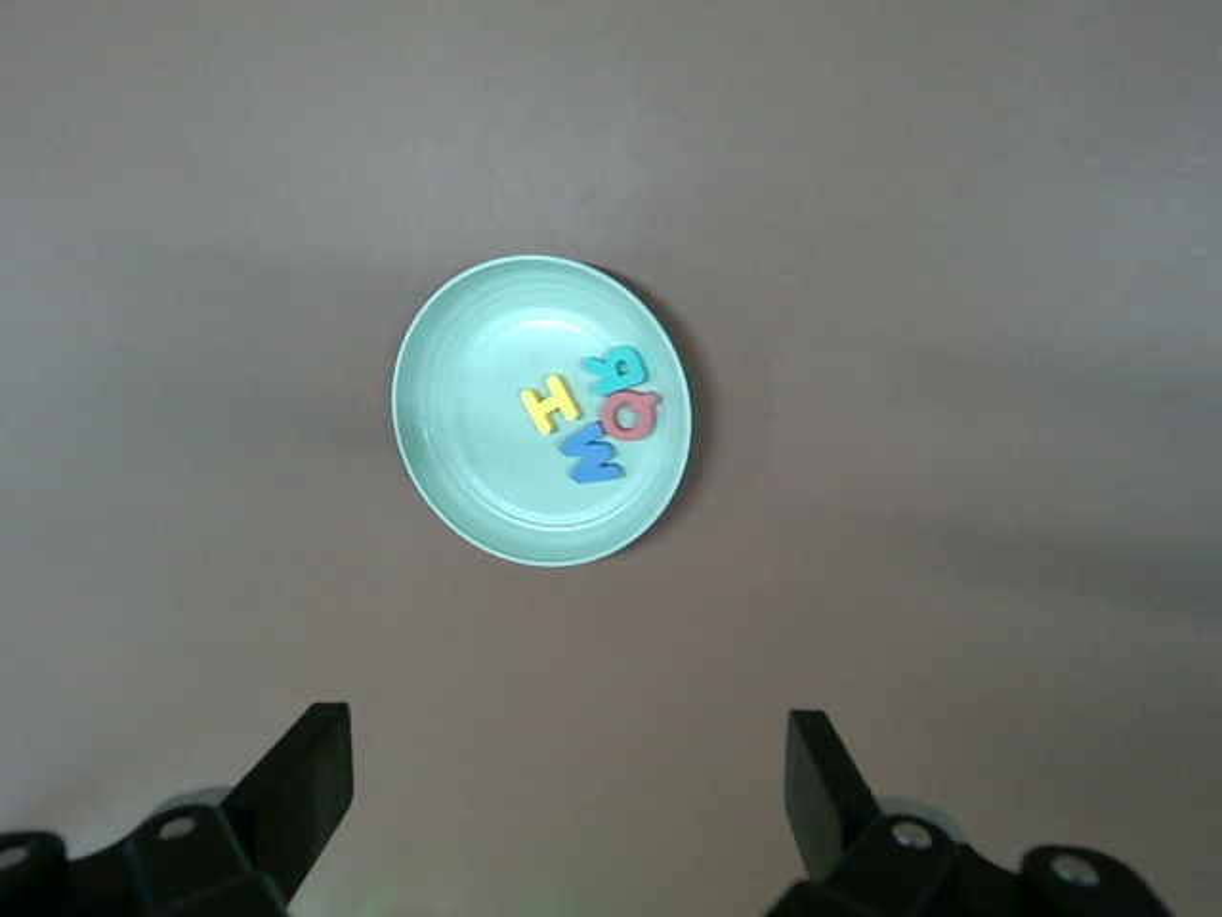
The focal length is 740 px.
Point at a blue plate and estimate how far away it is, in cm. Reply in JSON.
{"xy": [558, 497], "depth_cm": 49.9}
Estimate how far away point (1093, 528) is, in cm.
43.1
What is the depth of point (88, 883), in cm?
9.9
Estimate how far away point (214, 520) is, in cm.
58.0
